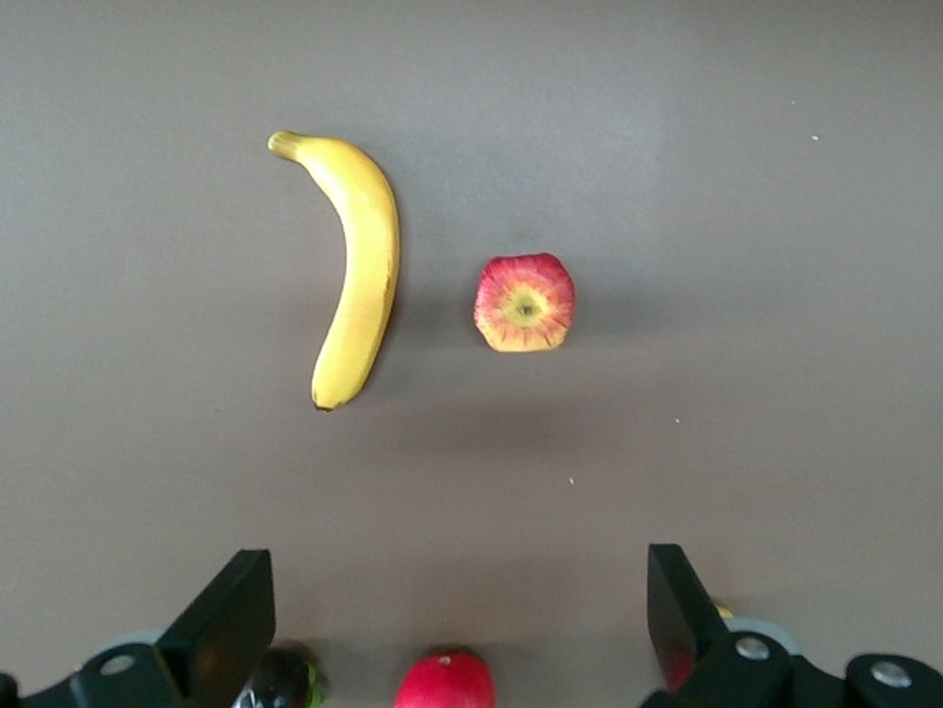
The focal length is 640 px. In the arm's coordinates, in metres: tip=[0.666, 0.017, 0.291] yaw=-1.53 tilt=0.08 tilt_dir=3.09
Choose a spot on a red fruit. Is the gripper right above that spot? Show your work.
Red fruit: at (446, 679)
Going straight down, the gripper lands at: (493, 339)
Error right in the picture ≈ -0.038 m
Error up in the picture ≈ -0.236 m
Picture right, in the arm's axes = (cos(yaw), sin(yaw)) = (cos(-1.53), sin(-1.53)) = (0.041, -0.999)
Picture up, in the arm's axes = (-sin(yaw), cos(yaw)) = (0.999, 0.041)
Move = error right × picture right + error up × picture up = -0.038 × (0.041, -0.999) + (-0.236) × (0.999, 0.041) = (-0.237, 0.028) m
Goal = tip + move = (0.666, 0.017) + (-0.237, 0.028) = (0.429, 0.045) m
Distance to move = √((-0.237)² + 0.028²) = 0.239 m
Lined up (within 0.02 m)? 0.239 ≥ 0.02, so no
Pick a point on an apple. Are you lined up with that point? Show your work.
Apple: at (526, 293)
Going straight down, the gripper lands at: (493, 339)
Error right in the picture ≈ 0.024 m
Error up in the picture ≈ 0.040 m
Picture right, in the arm's axes = (cos(yaw), sin(yaw)) = (cos(-1.53), sin(-1.53)) = (0.041, -0.999)
Picture up, in the arm's axes = (-sin(yaw), cos(yaw)) = (0.999, 0.041)
Move = error right × picture right + error up × picture up = 0.024 × (0.041, -0.999) + 0.040 × (0.999, 0.041) = (0.041, -0.022) m
Goal = tip + move = (0.666, 0.017) + (0.041, -0.022) = (0.707, -0.005) m
Distance to move = √(0.041² + (-0.022)²) = 0.047 m
Lined up (within 0.02 m)? 0.047 ≥ 0.02, so no
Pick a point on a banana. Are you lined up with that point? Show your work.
Banana: at (347, 174)
Going straight down, the gripper lands at: (493, 339)
Error right in the picture ≈ -0.090 m
Error up in the picture ≈ 0.116 m
Picture right, in the arm's axes = (cos(yaw), sin(yaw)) = (cos(-1.53), sin(-1.53)) = (0.041, -0.999)
Picture up, in the arm's axes = (-sin(yaw), cos(yaw)) = (0.999, 0.041)
Move = error right × picture right + error up × picture up = -0.090 × (0.041, -0.999) + 0.116 × (0.999, 0.041) = (0.112, 0.095) m
Goal = tip + move = (0.666, 0.017) + (0.112, 0.095) = (0.778, 0.112) m
Distance to move = √(0.112² + 0.095²) = 0.147 m
Lined up (within 0.02 m)? 0.147 ≥ 0.02, so no
